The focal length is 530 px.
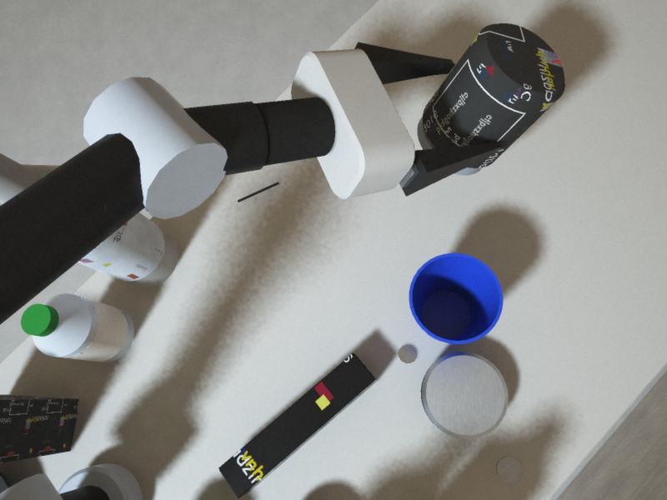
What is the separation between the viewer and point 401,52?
1.543ft

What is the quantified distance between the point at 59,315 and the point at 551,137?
0.570 meters

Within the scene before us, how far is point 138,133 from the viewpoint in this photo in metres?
0.326

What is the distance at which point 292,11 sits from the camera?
1.626 meters

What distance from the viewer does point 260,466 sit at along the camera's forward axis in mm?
525

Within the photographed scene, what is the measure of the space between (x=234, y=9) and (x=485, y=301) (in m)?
1.461

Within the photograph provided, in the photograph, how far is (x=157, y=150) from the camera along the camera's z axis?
12.64 inches

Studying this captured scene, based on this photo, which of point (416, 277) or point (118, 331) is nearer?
point (416, 277)

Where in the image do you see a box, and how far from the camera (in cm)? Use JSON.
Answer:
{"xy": [297, 425], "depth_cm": 53.1}

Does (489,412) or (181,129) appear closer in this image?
(181,129)

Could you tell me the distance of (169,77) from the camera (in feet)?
5.301

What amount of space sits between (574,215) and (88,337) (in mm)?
539

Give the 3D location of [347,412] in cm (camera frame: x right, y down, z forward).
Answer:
(1.5, 17.6, 57.1)

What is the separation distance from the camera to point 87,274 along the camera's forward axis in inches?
58.12

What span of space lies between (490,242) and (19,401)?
51.4 centimetres

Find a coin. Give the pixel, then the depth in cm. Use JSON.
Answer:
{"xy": [407, 353], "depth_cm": 57.8}

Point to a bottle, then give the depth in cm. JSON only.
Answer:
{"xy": [78, 328], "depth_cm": 52.8}

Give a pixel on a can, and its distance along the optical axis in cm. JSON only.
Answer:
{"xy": [464, 395], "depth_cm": 52.8}

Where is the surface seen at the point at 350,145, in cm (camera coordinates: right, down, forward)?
(1.3, -7.7, 38.8)

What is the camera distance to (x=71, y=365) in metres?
0.623

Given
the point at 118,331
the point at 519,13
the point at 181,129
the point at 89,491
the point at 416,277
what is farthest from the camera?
the point at 519,13
